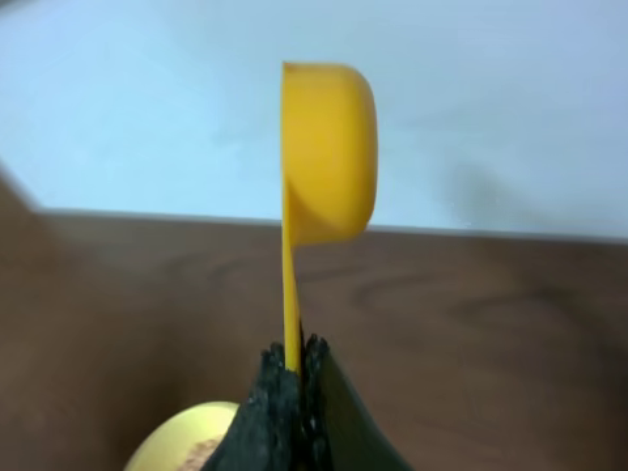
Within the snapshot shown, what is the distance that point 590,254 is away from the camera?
0.416 m

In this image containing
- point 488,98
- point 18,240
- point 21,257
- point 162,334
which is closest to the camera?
point 488,98

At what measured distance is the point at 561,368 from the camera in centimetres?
34.9

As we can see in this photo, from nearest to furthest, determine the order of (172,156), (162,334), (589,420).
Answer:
(589,420)
(162,334)
(172,156)

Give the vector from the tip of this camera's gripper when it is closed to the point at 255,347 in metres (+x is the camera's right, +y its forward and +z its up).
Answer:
(-0.057, 0.359, -0.086)

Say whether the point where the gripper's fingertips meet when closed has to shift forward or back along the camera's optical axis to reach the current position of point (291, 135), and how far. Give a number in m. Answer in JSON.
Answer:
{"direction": "forward", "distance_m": 0.027}

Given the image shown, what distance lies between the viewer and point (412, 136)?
42.7 centimetres

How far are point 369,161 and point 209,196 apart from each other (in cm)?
53.1

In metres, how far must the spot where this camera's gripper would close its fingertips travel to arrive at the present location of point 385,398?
0.305

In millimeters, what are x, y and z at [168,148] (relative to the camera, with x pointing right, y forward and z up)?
(-207, 586, 123)

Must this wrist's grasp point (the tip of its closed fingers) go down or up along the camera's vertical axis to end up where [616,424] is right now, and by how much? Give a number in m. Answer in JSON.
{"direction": "down", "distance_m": 0.099}

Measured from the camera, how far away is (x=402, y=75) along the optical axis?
0.386m

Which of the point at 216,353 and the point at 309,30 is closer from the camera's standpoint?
the point at 309,30

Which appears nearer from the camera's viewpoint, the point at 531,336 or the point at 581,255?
the point at 531,336

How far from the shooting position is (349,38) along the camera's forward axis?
379mm

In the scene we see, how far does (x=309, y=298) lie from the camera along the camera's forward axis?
1.572ft

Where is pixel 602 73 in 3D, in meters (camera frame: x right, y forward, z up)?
(0.217, 0.331, 0.122)

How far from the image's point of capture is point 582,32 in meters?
0.316

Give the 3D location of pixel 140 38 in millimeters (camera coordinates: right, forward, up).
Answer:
(-199, 470, 226)

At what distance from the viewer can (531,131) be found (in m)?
0.380

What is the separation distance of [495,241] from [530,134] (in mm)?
123

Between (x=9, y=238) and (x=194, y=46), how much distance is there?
2.243 ft

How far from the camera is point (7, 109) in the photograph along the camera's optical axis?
68.2 centimetres

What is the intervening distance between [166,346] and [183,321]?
0.118 feet

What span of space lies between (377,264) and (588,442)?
0.242 metres

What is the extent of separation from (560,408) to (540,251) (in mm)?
161
